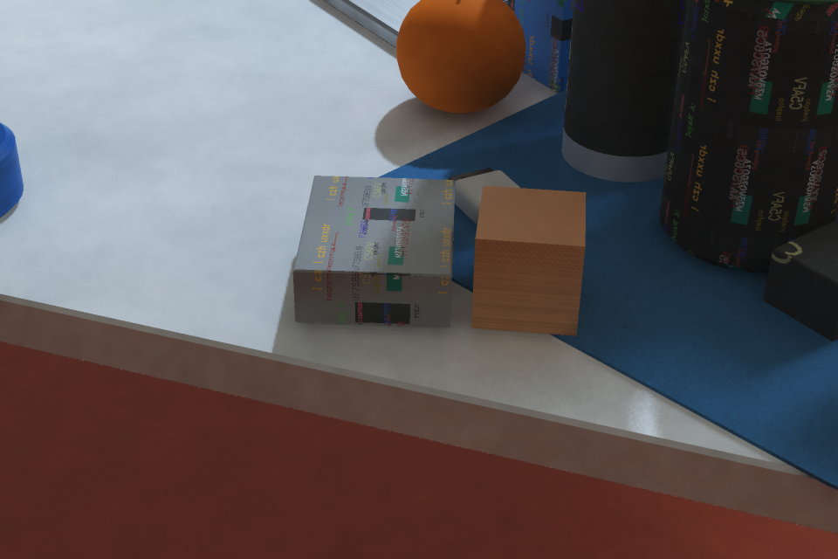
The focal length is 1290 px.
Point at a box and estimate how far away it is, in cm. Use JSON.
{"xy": [376, 252], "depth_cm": 56.4}
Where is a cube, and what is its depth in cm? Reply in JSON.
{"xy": [529, 260], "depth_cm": 54.4}
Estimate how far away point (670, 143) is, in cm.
60.9
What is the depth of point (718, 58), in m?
0.56
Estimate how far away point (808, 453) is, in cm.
49.9
